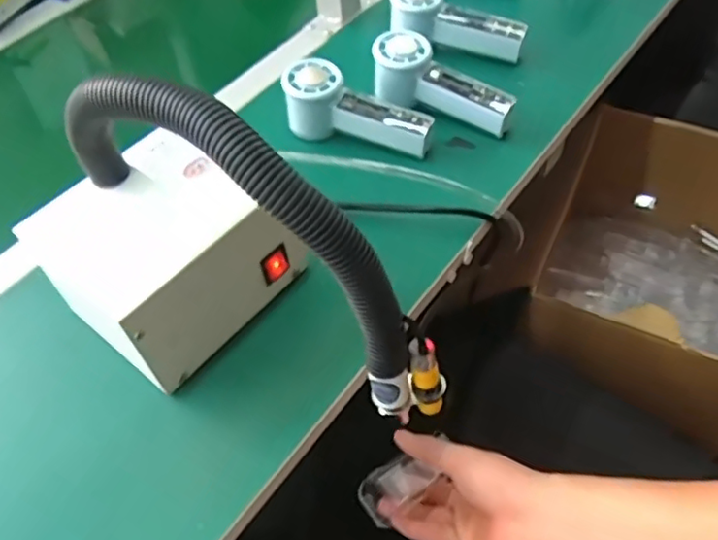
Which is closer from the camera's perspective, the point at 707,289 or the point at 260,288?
the point at 260,288

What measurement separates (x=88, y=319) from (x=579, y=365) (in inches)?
20.59

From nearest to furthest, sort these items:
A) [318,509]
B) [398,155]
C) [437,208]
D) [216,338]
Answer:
[216,338] → [437,208] → [398,155] → [318,509]

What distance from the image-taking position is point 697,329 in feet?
3.04

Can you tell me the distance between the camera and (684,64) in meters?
0.97

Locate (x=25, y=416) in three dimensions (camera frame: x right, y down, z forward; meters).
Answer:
(-0.274, 0.120, 0.516)

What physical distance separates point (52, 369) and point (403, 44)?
1.454ft

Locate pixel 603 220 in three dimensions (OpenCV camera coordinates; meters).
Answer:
(0.404, -0.081, 1.036)

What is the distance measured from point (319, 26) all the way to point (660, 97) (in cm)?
60.6

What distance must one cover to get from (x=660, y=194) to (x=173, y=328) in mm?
805

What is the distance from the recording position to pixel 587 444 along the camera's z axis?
29.63 inches

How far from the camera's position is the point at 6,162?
140.8 cm

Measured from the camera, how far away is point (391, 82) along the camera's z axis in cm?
63.2

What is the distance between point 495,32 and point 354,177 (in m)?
0.26

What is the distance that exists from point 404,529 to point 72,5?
813 mm

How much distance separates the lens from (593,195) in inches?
40.42

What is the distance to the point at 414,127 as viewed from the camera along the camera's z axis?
1.932 feet

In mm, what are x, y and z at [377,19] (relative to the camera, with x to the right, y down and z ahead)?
(22, -295, 741)

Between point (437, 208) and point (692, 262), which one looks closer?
point (437, 208)

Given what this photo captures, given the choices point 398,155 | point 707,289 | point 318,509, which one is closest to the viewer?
point 398,155

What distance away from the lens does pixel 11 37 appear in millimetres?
825

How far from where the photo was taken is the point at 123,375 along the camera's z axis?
539 mm
